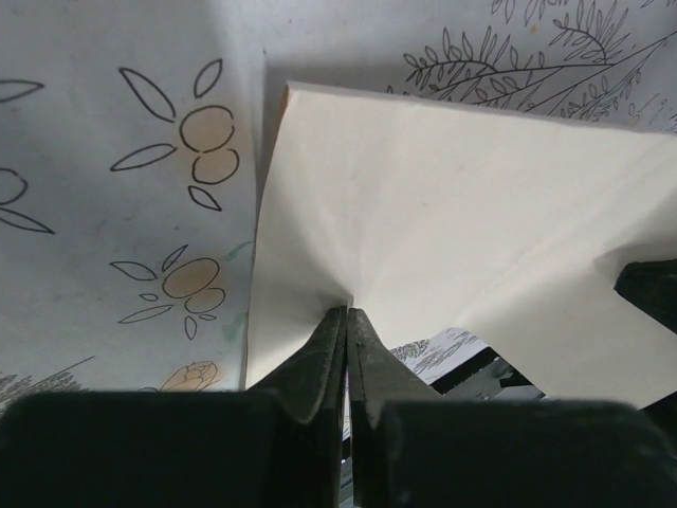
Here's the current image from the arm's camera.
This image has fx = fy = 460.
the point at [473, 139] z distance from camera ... 11.3 cm.
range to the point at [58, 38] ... 5.8 cm.
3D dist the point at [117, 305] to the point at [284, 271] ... 3.9 cm.
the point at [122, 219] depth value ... 8.1 cm.
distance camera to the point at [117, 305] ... 9.5 cm.
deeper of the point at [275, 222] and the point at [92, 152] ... The point at [275, 222].
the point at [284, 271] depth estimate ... 11.7 cm.
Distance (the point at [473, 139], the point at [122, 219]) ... 8.2 cm.
